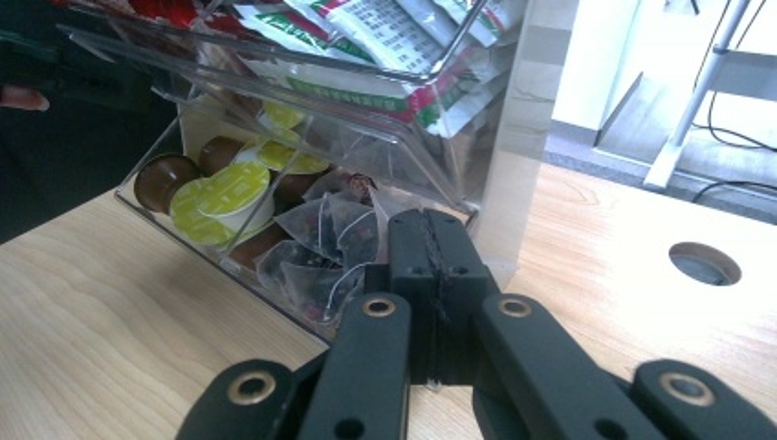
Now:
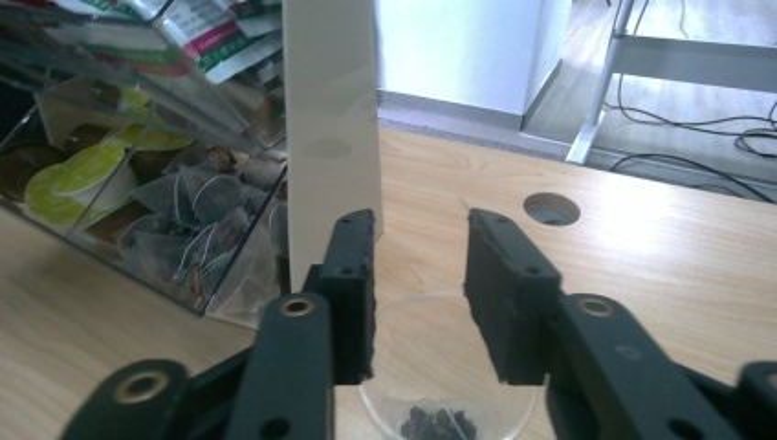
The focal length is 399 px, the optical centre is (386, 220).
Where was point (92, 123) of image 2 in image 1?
[226, 136]
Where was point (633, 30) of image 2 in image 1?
[735, 44]
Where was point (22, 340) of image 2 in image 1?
[157, 354]
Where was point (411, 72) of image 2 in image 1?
hidden
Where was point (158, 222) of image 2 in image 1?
[296, 250]
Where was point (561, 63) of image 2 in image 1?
[641, 76]
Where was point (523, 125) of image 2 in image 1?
[597, 141]
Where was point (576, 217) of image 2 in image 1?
[736, 276]
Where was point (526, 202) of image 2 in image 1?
[670, 251]
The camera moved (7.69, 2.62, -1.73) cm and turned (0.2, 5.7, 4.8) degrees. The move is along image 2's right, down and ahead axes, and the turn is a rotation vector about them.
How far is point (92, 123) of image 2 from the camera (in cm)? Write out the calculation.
Match in image 1: (226, 136)
Lens distortion: small
Corrected for the turn = (226, 136) rotated by (-0.2, -5.7, -4.8) degrees = (171, 150)
Shift in x = 171 - 92 = 79 px
Pixels from centre = 171 - 386 = -215 px
Depth = (focal length · move right - pixels from centre · move ahead) / shift = (399 · 7.69 - (-215) · (-1.73)) / 79 = (3068.31 - 371.95) / 79 = 2696.36 / 79 = 34.1 cm
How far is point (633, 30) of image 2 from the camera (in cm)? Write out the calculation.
Match in image 1: (735, 44)
Lens distortion: small
Corrected for the turn = (735, 44) rotated by (-0.2, -5.7, -4.8) degrees = (656, 34)
Shift in x = 656 - 633 = 23 px
Pixels from centre = 656 - 386 = 270 px
Depth = (focal length · move right - pixels from centre · move ahead) / shift = (399 · 7.69 - 270 · (-1.73)) / 23 = (3068.31 - (-467.1)) / 23 = 3535.41 / 23 = 153.7 cm
